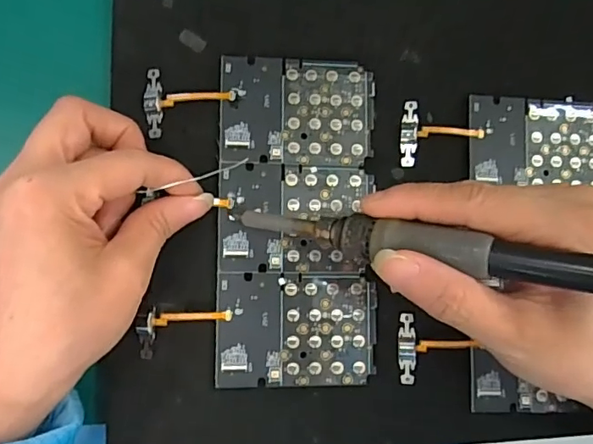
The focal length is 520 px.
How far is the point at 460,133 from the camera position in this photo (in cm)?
28.1

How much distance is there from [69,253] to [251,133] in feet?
0.361

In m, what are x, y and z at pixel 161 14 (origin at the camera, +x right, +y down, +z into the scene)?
(-0.071, -0.108, 0.269)

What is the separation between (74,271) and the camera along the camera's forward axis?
196 mm

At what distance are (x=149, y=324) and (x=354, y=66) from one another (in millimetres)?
169

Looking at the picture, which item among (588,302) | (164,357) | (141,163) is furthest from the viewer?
(164,357)

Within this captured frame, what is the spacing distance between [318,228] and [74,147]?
0.358 feet

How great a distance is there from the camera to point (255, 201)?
26.2 cm

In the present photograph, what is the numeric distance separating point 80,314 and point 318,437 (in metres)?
0.136

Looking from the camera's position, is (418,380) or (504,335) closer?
(504,335)

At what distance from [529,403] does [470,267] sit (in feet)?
0.418

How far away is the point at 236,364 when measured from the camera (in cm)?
25.3

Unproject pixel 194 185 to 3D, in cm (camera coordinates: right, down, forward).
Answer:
(-4.9, -1.8, 24.8)

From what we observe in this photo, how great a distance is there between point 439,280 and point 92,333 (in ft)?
0.443

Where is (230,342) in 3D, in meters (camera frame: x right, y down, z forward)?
(-0.032, 0.060, 0.254)

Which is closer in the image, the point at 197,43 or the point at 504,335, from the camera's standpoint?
the point at 504,335

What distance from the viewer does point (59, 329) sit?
0.637ft

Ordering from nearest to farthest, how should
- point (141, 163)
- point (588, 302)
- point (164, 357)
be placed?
point (588, 302), point (141, 163), point (164, 357)

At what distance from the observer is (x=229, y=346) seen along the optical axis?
0.833ft

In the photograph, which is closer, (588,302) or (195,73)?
(588,302)

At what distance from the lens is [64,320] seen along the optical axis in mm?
195

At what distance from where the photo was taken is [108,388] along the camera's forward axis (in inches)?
9.98

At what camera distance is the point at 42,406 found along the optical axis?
20.6 cm
